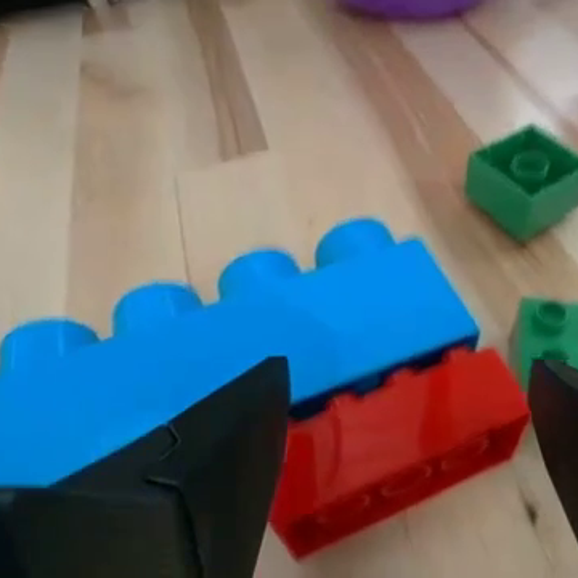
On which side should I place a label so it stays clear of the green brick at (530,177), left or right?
left
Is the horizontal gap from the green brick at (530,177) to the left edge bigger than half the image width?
yes
